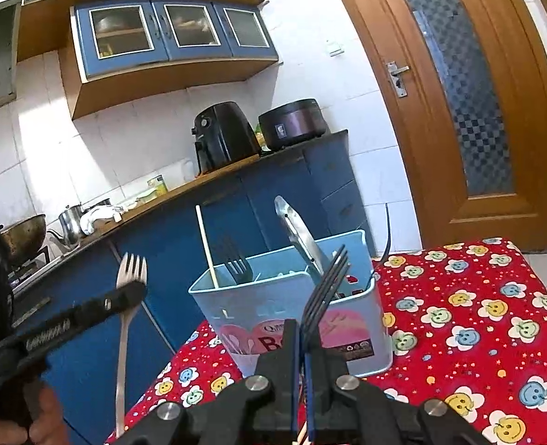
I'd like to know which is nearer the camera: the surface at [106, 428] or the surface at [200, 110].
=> the surface at [106, 428]
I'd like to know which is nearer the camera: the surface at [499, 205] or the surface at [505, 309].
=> the surface at [505, 309]
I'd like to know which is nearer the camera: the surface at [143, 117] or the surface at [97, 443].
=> the surface at [97, 443]
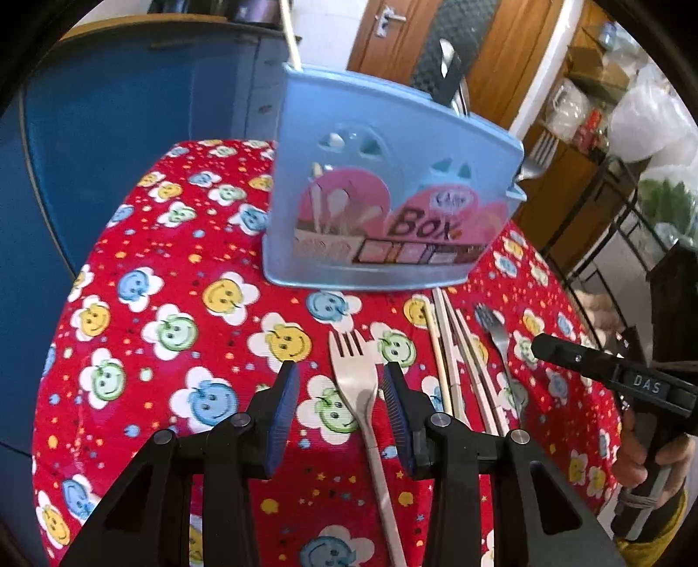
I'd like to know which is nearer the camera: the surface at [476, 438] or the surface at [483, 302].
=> the surface at [476, 438]
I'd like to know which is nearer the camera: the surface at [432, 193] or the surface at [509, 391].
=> the surface at [432, 193]
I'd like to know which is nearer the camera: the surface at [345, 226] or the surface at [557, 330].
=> the surface at [345, 226]
